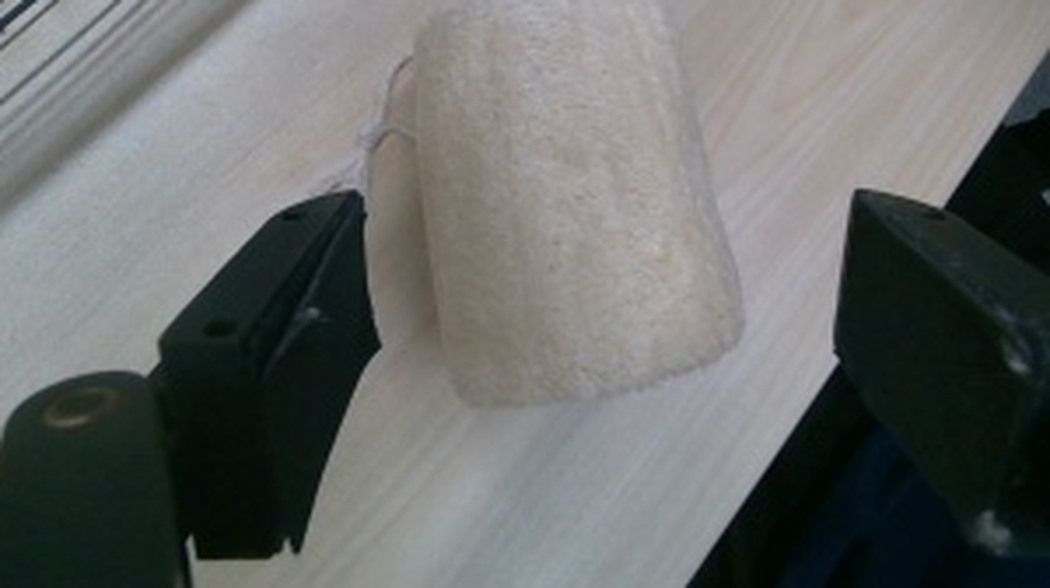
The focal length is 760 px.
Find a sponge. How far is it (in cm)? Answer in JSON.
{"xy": [572, 208], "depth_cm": 13.8}
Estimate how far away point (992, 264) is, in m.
0.078
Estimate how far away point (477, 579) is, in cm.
18.7
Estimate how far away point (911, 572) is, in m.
0.287
